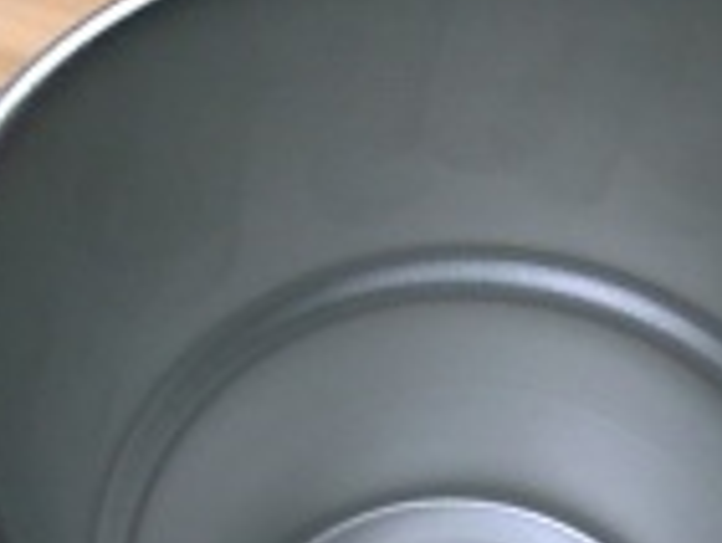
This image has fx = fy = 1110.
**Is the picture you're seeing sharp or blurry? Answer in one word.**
Blurry

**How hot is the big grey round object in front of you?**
Can't tell from a photo.

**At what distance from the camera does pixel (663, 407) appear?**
10.8 cm

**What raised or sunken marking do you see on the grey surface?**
A smooth, curved ring-like band runs around it.

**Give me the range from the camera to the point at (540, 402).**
11.4 cm

